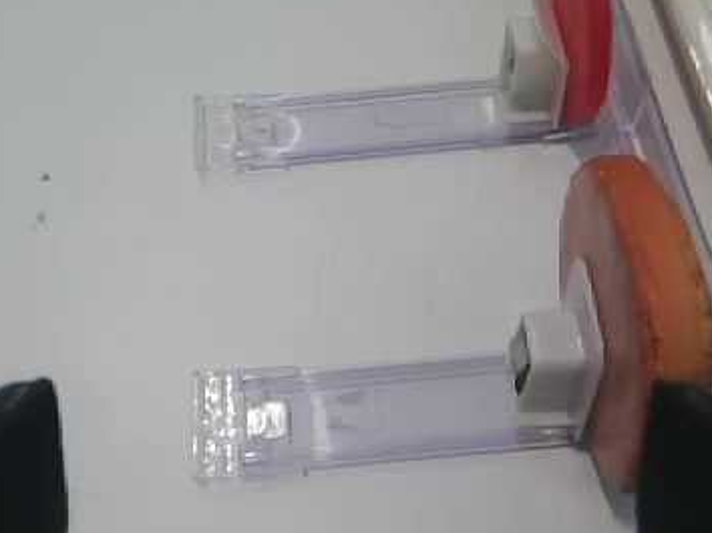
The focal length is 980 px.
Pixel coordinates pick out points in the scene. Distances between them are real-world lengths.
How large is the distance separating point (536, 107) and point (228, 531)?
0.197m

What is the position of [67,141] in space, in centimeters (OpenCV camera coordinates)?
(-12.0, -5.2, 40.5)

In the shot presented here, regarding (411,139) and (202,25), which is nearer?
(411,139)

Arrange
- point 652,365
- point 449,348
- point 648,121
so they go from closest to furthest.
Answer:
point 652,365 < point 449,348 < point 648,121

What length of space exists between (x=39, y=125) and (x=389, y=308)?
17.2 cm

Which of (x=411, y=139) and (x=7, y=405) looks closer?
(x=7, y=405)

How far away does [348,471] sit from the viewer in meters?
0.326

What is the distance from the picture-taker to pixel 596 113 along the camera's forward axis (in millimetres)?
366

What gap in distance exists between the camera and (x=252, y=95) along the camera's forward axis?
41.4cm

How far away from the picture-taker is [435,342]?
349mm

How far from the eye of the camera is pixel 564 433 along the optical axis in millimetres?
328

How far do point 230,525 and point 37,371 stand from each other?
91mm

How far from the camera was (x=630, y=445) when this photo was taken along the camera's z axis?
0.267 m

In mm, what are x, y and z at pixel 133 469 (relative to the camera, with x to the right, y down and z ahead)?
(-73, 66, 330)

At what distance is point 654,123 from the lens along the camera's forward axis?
391mm

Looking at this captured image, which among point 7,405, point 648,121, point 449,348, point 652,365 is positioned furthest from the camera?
point 648,121

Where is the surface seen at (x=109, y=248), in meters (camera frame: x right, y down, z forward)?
(-0.094, -0.007, 0.376)

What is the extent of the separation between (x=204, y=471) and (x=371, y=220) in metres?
0.113

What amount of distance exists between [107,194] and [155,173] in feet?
0.067

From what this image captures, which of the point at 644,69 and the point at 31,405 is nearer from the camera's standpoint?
the point at 31,405

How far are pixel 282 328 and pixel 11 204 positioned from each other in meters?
0.125

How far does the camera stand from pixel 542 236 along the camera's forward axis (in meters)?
0.371

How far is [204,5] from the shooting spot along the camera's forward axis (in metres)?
0.445
